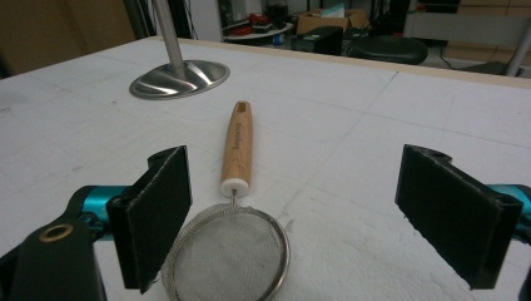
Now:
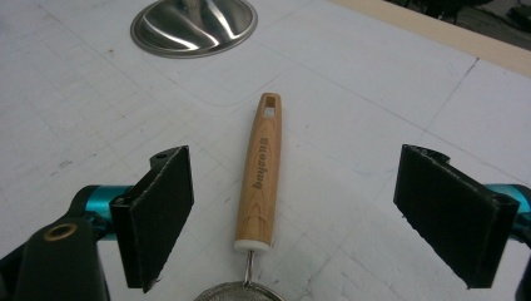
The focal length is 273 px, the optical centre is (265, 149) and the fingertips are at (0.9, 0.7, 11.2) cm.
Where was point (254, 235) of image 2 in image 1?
[235, 175]
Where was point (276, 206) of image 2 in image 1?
[252, 167]
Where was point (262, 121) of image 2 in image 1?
[236, 115]
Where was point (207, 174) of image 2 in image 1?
[196, 158]
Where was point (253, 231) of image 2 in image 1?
[234, 172]
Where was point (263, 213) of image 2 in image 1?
[241, 162]
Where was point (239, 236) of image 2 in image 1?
[224, 178]
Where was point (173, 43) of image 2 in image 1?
[163, 91]
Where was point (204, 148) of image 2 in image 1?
[193, 144]
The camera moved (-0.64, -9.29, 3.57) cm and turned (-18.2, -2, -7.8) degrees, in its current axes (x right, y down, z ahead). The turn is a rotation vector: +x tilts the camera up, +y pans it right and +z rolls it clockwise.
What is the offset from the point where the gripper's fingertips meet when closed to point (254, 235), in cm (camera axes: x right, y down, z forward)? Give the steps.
Match in image 1: (235, 175)
Lens distortion: small
Without the rotation = (235, 175) rotated by (18.2, 2, 7.8) degrees = (247, 84)
Shift in y = 84 - 235 = -151 px
Pixels from centre = 84 - 149 = -65 px
Depth = (focal length * move down - pixels from centre * move ahead) / shift = (273 * (-9.29) - (-65) * 3.57) / (-151) = (-2536.17 - (-232.05)) / (-151) = -2304.12 / (-151) = 15.3 cm
Right of the camera = (x - centre x) * depth / focal length = (254 - 265) * 15.3 / 273 = -0.6 cm
Down from the camera = (y - centre y) * depth / focal length = (235 - 149) * 15.3 / 273 = 4.8 cm
From the fingertips = (right, down, depth) - fingertips = (-0.6, 4.8, 15.3) - (0.9, 0.7, 11.2) = (-1.5, 4.1, 4.1) cm
Is that point where the fingertips would close? no
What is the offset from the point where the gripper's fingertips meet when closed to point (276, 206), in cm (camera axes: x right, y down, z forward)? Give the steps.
Match in image 1: (252, 167)
Lens distortion: small
Without the rotation = (252, 167) rotated by (18.2, 2, 7.8) degrees = (265, 78)
Shift in y = 78 - 206 = -128 px
Pixels from centre = 78 - 149 = -71 px
Depth = (focal length * move down - pixels from centre * move ahead) / shift = (273 * (-9.29) - (-71) * 3.57) / (-128) = (-2536.17 - (-253.47)) / (-128) = -2282.7 / (-128) = 17.8 cm
Right of the camera = (x - centre x) * depth / focal length = (276 - 265) * 17.8 / 273 = 0.7 cm
Down from the camera = (y - centre y) * depth / focal length = (206 - 149) * 17.8 / 273 = 3.7 cm
From the fingertips = (right, down, depth) - fingertips = (0.7, 3.7, 17.8) - (0.9, 0.7, 11.2) = (-0.2, 3.0, 6.6) cm
Is that point where the fingertips would close? no
